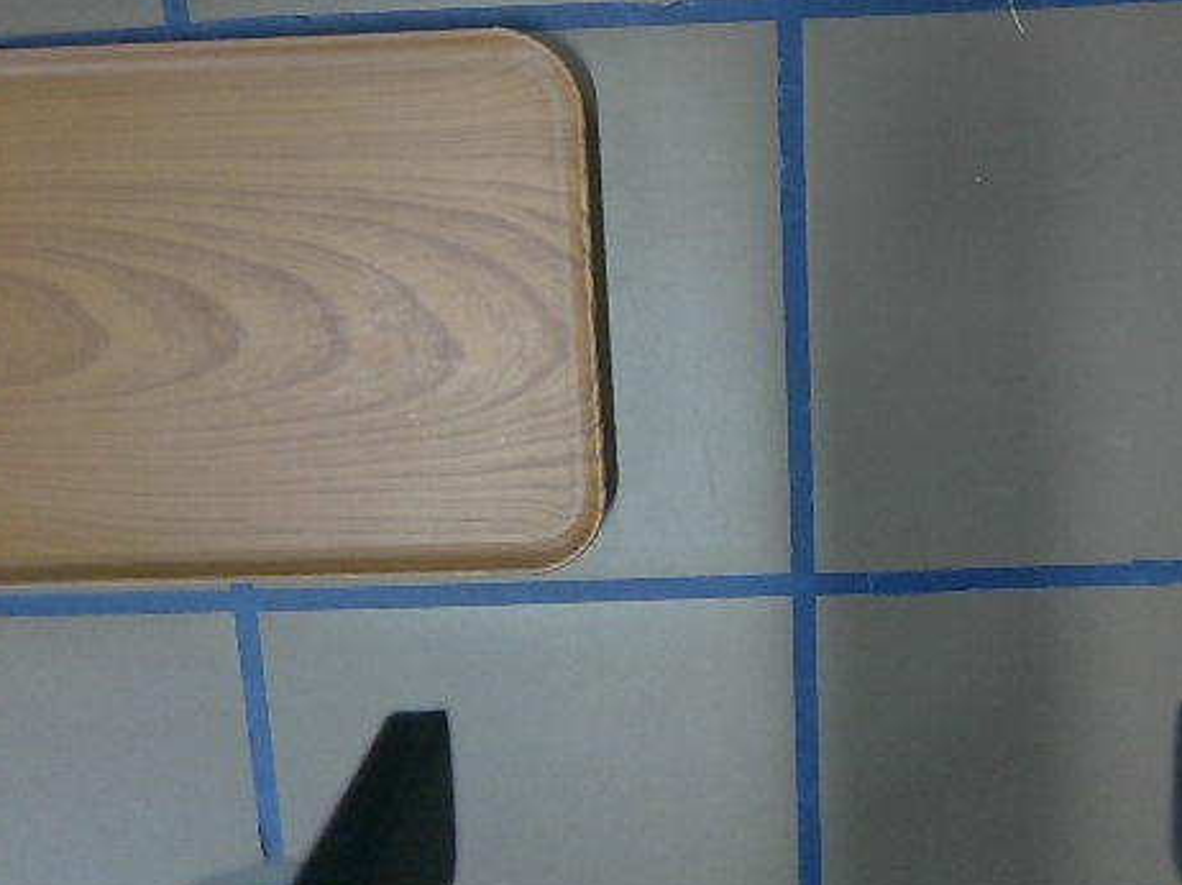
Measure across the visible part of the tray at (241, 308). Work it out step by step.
Actual size ≈ 22.5 cm
Opposite edges: (239, 41), (249, 573)
Apparent size = √((249 − 239)² + (573 − 41)²) = 532 px
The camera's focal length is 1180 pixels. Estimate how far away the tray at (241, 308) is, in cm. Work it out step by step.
Depth = focal length × actual size / apparent size = 1180 × 22.5 / 532 = 49.9 cm
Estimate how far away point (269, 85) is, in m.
0.473
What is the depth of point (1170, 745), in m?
0.516
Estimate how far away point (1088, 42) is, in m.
0.463
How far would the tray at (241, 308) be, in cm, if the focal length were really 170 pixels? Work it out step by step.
Depth = focal length × actual size / apparent size = 170 × 22.5 / 532 = 7.2 cm
